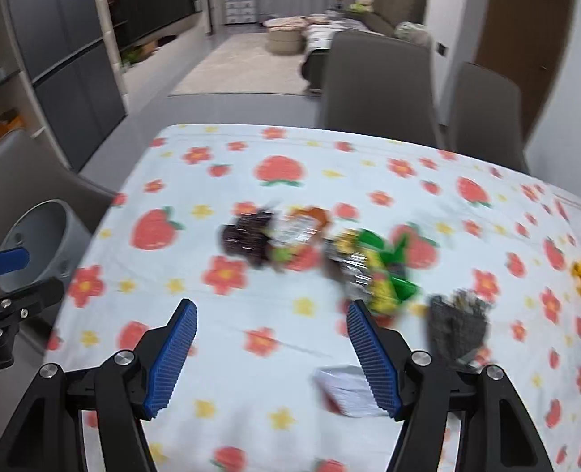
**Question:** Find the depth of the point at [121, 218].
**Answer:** 37.8 cm

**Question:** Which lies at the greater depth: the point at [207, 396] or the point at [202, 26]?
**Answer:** the point at [202, 26]

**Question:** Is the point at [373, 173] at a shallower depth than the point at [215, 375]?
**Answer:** no

